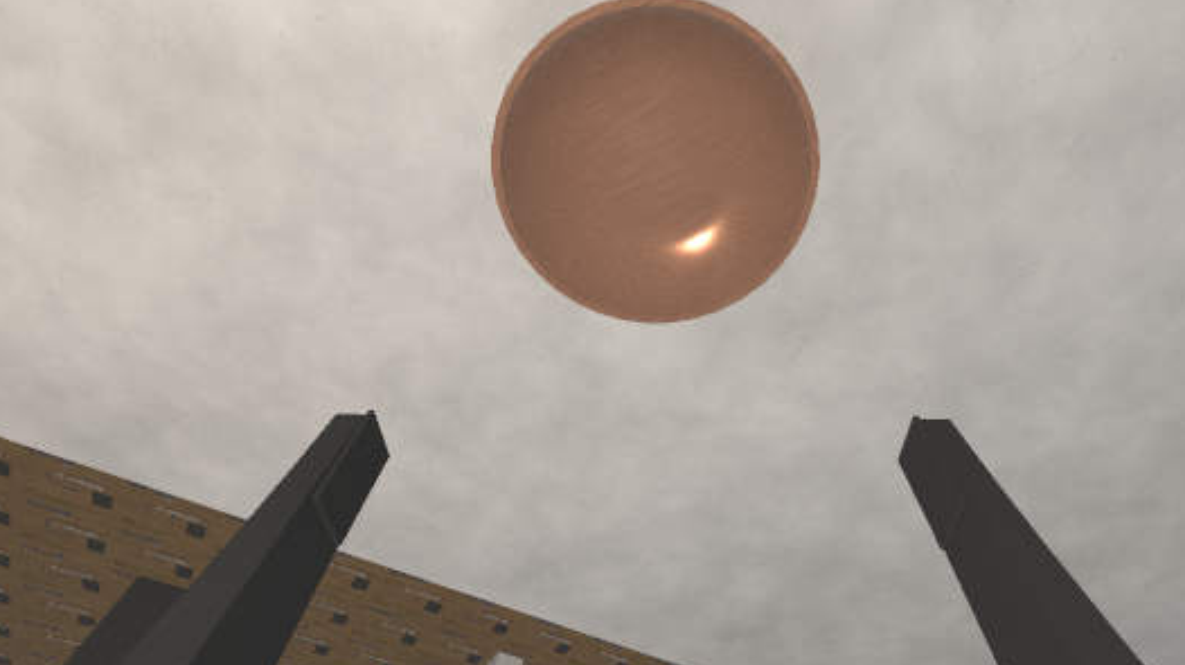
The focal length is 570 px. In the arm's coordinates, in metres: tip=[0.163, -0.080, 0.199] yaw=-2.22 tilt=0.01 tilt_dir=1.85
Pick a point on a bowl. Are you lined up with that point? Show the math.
Bowl: at (654, 158)
Where the gripper would land: (652, 196)
Error right in the picture ≈ 0.001 m
Error up in the picture ≈ 0.016 m
Picture right, in the arm's axes = (cos(yaw), sin(yaw)) = (cos(-2.22), sin(-2.22)) = (-0.605, -0.797)
Picture up, in the arm's axes = (-sin(yaw), cos(yaw)) = (0.797, -0.605)
Move = error right × picture right + error up × picture up = 0.001 × (-0.605, -0.797) + 0.016 × (0.797, -0.605) = (0.012, -0.010) m
New position = tip + move = (0.163, -0.080) + (0.012, -0.010) = (0.175, -0.090) m
Distance to move = √(0.012² + (-0.010)²) = 0.016 m
Lined up (within 0.02 m)? 0.016 < 0.02, so yes
